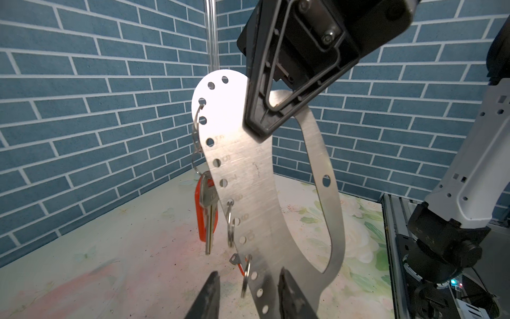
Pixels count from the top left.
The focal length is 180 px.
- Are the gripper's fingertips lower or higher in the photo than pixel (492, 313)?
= higher
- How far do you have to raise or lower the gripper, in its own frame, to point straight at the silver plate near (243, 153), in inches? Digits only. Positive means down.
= -2.0
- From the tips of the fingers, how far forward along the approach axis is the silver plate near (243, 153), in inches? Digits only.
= 1.5
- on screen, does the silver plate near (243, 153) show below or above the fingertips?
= above
